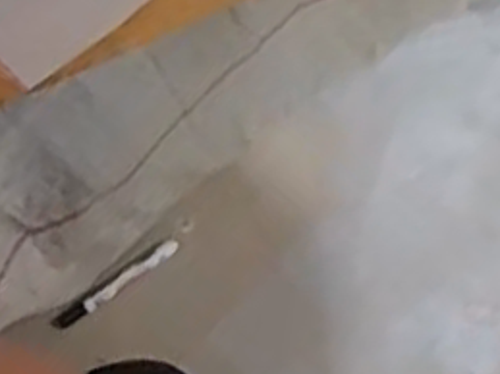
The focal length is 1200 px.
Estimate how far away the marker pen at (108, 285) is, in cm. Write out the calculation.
Edge pixels: (54, 327), (177, 240)
Physical span across the view ≈ 15.5 cm
Span in the image = sqrt((177 - 54)^2 + (327 - 240)^2) = 151 px
Distance = focal length * physical span / span in the image = 1200 * 15.5 / 151 = 123.2 cm
